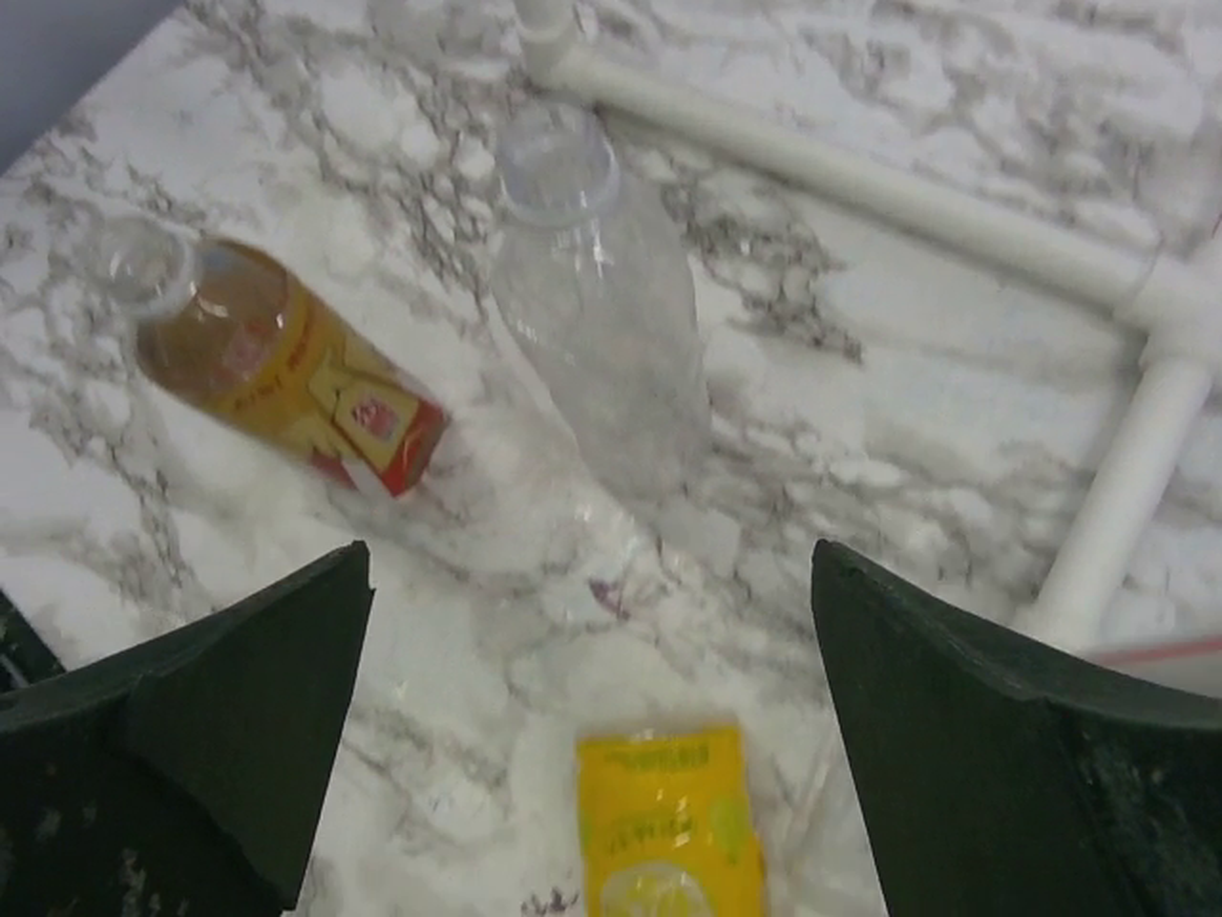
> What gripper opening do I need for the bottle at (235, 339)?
6.0 cm
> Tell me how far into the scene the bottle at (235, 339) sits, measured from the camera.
25.3 cm
